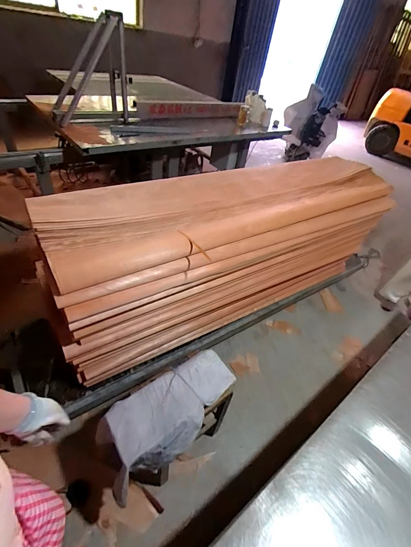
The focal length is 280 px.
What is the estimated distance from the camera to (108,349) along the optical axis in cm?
113.4

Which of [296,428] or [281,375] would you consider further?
[281,375]

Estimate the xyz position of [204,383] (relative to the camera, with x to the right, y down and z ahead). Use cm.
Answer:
(-0.2, 39.9, 101.2)

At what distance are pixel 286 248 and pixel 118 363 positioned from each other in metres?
0.94

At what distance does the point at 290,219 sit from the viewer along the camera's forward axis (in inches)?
50.53

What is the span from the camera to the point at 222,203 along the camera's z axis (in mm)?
1268

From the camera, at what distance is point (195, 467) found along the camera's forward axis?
1.22 metres

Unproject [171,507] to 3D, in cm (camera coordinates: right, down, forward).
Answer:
(-13.2, 92.4, 110.3)

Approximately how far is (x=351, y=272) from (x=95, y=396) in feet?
6.84

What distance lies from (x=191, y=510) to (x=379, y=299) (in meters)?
1.91

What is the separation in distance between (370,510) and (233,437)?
0.68 meters

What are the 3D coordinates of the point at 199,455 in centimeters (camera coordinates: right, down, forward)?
(-2.6, 82.1, 125.5)

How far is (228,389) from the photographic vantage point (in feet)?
3.35

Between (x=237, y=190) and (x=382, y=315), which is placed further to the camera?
(x=382, y=315)

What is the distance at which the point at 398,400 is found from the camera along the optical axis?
3.355 ft

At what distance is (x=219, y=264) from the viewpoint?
111.6 centimetres

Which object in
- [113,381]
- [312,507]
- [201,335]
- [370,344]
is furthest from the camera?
[370,344]

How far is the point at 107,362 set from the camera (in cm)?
119.7

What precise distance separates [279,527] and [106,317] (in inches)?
29.87

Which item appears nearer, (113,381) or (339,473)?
(339,473)

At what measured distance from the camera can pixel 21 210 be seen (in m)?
1.85

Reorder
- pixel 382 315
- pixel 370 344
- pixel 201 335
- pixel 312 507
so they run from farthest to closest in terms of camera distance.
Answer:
pixel 382 315 → pixel 370 344 → pixel 201 335 → pixel 312 507

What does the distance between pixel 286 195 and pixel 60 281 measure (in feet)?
3.68
